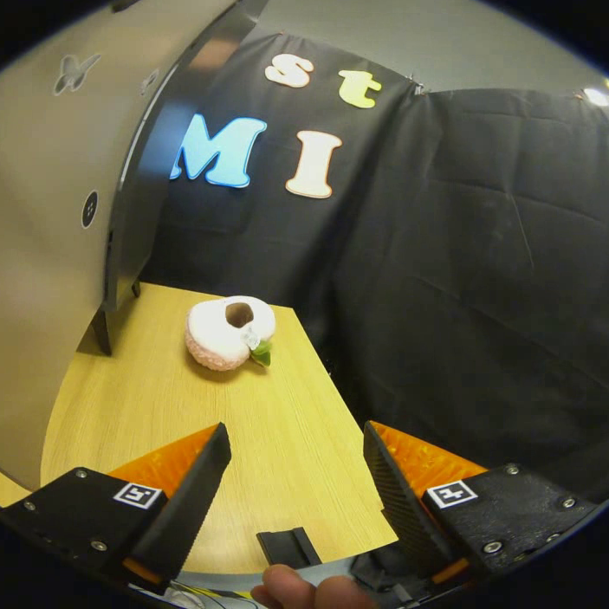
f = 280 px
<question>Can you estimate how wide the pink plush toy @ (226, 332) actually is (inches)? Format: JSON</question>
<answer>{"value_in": 6}</answer>
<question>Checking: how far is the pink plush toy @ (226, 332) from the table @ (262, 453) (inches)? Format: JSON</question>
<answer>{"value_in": 9}</answer>
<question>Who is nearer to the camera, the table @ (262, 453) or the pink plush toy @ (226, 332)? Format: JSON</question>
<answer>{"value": "table"}</answer>
